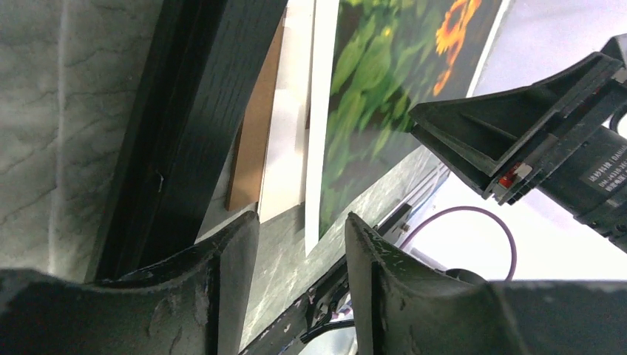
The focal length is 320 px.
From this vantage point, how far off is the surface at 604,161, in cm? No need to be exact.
20 centimeters.
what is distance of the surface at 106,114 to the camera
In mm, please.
87 millimeters.
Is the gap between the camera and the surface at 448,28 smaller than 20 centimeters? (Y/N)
N.
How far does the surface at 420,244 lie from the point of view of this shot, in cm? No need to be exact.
69 centimeters.
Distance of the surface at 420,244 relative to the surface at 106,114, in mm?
693 millimeters.
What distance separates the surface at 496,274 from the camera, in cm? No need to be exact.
60 centimeters.
